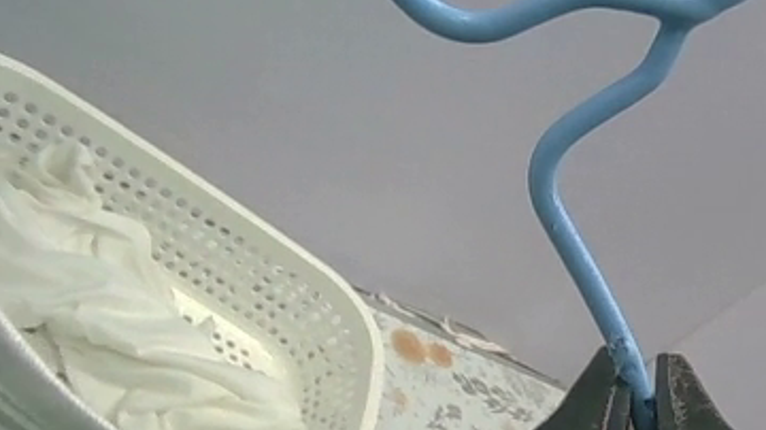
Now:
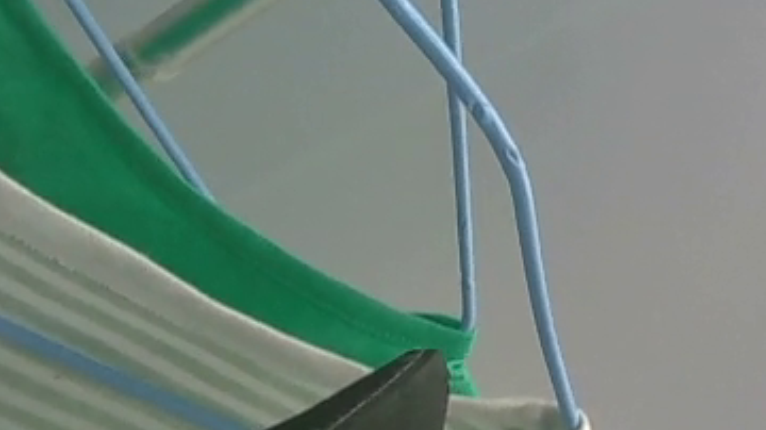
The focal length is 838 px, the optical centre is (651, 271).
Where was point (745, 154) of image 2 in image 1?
out of view
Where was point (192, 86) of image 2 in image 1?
out of view
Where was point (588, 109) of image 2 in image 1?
out of view
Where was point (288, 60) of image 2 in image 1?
out of view
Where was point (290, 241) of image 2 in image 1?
out of view
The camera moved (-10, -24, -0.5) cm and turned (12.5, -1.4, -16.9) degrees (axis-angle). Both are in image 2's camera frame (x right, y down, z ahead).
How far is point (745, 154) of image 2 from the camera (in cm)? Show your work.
Match in image 1: out of view, so can't triangulate
Depth by eye ≈ 52.5 cm
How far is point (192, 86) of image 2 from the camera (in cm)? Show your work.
Match in image 1: out of view, so can't triangulate
Depth by eye ≈ 48.6 cm
